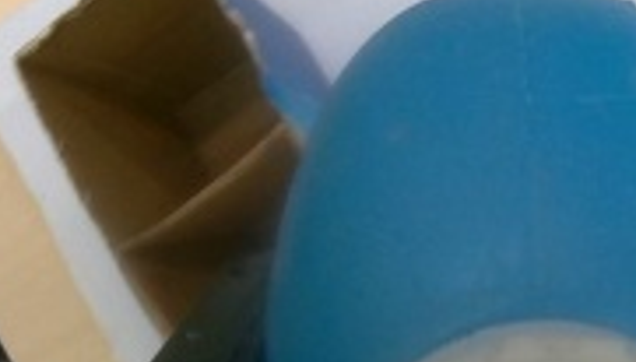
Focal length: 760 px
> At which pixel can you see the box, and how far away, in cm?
column 156, row 163, 43.8 centimeters
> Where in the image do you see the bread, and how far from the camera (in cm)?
I can't see the bread here.
